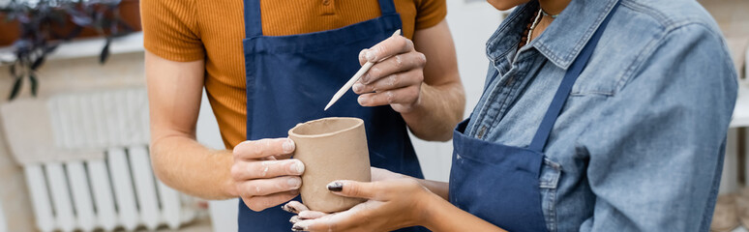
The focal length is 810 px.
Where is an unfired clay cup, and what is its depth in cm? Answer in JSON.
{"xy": [330, 159], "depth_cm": 82.7}
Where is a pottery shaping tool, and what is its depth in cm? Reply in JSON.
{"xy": [353, 79], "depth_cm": 87.2}
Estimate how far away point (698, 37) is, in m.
0.69
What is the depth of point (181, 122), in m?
1.09
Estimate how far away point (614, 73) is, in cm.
72.3
